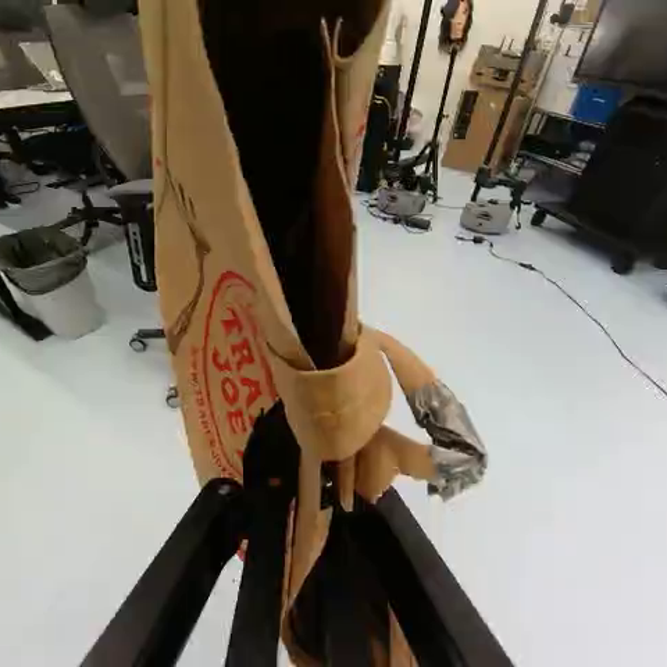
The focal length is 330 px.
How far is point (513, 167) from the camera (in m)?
3.57
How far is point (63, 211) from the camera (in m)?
2.61
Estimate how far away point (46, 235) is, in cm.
136.8
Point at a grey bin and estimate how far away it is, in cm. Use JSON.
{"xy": [60, 285], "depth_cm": 126.8}
